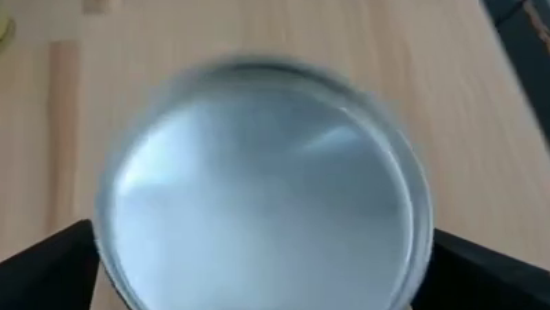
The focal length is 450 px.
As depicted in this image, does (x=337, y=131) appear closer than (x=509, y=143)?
Yes

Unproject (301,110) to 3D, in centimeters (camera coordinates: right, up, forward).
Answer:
(0.6, 1.0, 10.4)

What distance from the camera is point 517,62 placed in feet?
5.20

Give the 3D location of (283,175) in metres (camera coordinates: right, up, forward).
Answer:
(0.002, -0.005, 0.100)

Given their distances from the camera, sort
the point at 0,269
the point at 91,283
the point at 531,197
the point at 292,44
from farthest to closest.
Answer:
the point at 292,44, the point at 531,197, the point at 91,283, the point at 0,269

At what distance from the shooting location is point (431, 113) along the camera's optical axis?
0.737 ft

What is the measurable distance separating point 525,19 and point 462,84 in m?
1.69

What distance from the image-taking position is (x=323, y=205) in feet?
0.32

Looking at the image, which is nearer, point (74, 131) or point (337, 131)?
point (337, 131)

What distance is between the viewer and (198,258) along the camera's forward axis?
0.09m

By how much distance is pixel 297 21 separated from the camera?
24.2 cm

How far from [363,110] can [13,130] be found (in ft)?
1.13

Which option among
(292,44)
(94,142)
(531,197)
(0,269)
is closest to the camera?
(0,269)

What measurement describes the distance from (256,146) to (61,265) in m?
0.05

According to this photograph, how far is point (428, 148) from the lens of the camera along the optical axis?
0.22 metres

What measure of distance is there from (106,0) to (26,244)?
24.7 centimetres

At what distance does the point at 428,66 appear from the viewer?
237mm

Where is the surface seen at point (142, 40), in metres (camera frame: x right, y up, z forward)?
(-0.069, 0.059, 0.225)

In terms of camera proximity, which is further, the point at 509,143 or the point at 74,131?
the point at 74,131

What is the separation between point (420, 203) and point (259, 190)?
1.32 inches

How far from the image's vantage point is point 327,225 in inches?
3.81

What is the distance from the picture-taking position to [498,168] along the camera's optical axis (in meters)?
0.21

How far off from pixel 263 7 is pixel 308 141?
16.0cm
